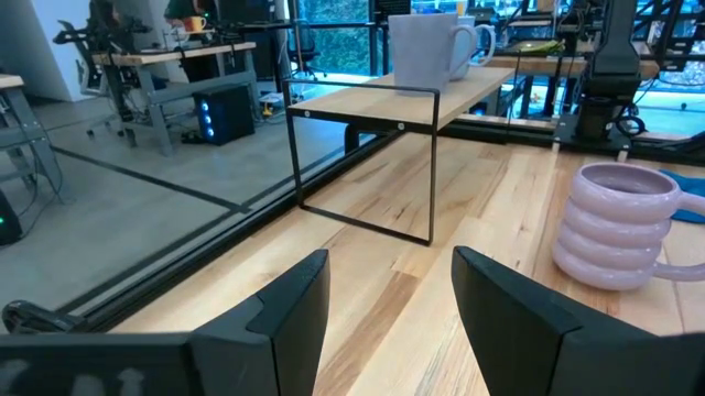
What would the camera-frame (x forward, y left, z up) coordinates of the handle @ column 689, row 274 be, in inches, if you shifted the origin to the gripper's fingertips?
Answer:
(8.5, -11.7, -1.9)
